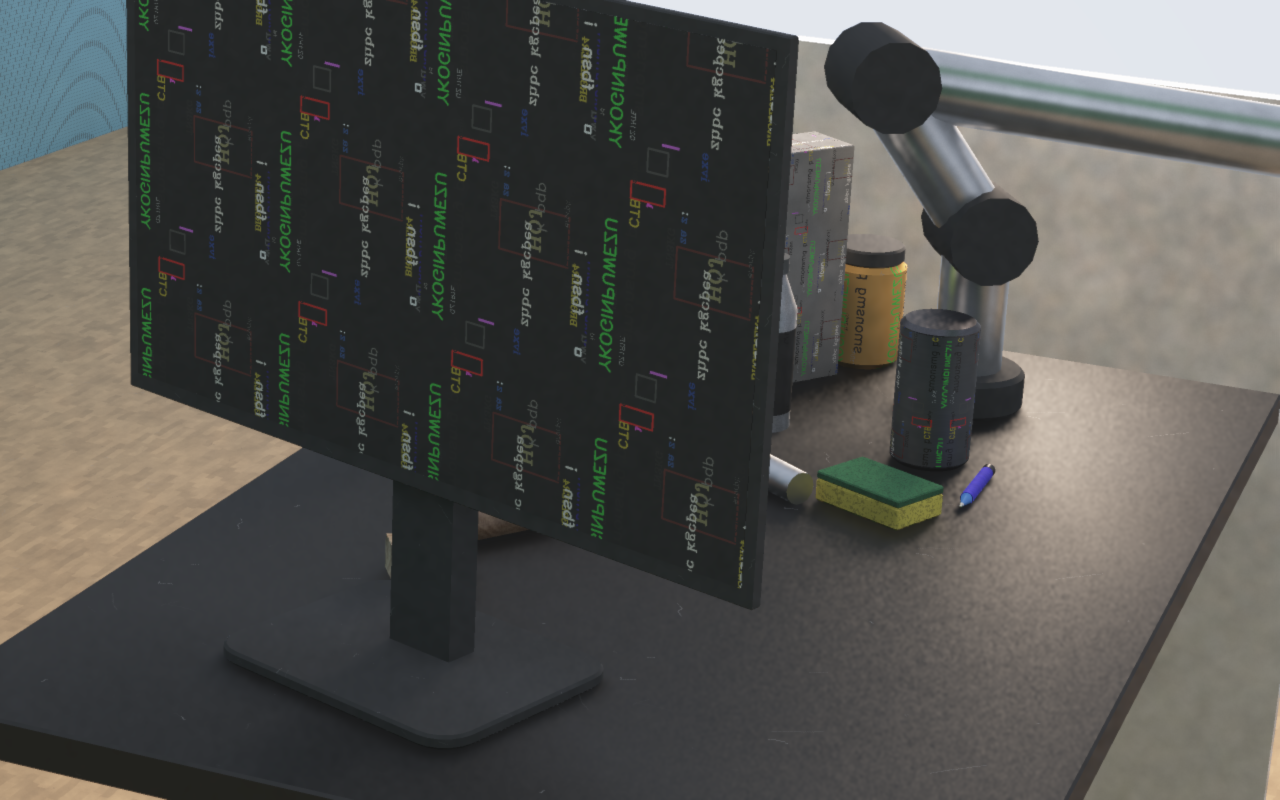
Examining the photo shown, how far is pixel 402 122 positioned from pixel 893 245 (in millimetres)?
848

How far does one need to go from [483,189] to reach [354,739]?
1.176 feet

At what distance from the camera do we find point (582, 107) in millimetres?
1651

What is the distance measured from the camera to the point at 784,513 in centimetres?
216.8

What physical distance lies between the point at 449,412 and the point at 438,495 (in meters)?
0.060

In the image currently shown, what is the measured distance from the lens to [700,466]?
1.655m

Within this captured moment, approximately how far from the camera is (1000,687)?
1.880 m

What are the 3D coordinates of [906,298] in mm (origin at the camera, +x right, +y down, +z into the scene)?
(276, -105, 2871)

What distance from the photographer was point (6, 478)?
4697 millimetres

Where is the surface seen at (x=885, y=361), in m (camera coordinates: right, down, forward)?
(0.223, -0.035, 2.518)

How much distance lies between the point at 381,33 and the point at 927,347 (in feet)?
2.165

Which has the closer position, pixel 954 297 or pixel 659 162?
pixel 659 162

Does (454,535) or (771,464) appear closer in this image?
(454,535)

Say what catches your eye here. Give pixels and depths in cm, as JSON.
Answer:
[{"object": "jar", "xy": [872, 301], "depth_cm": 249.3}, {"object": "pen", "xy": [977, 484], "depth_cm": 222.2}]

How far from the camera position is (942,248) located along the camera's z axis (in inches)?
93.51

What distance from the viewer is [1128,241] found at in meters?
2.768

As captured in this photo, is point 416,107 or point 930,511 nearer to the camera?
point 416,107

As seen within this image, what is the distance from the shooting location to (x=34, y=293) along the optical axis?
5690 mm
